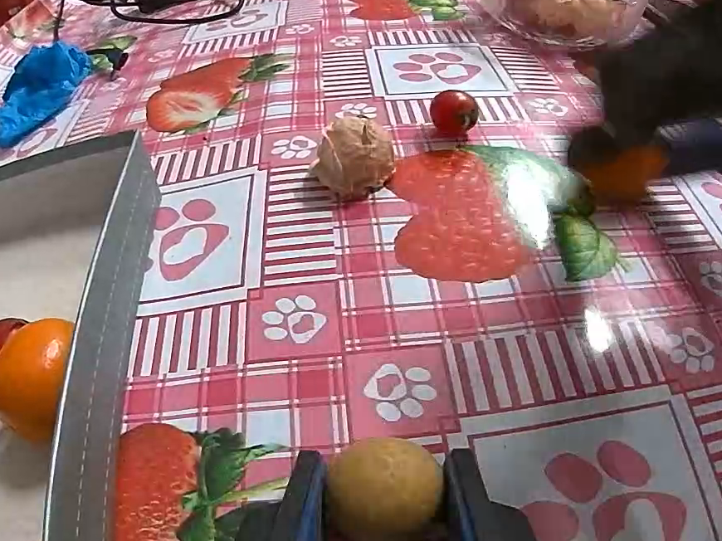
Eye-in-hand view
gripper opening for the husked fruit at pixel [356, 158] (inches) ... 1.2
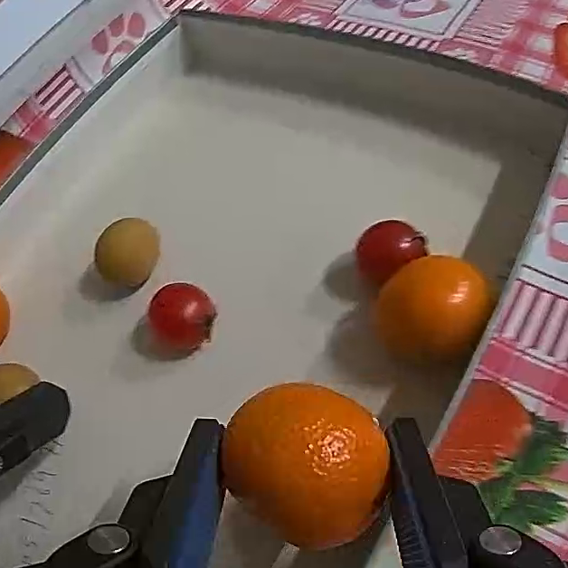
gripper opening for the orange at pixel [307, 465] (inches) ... 1.4
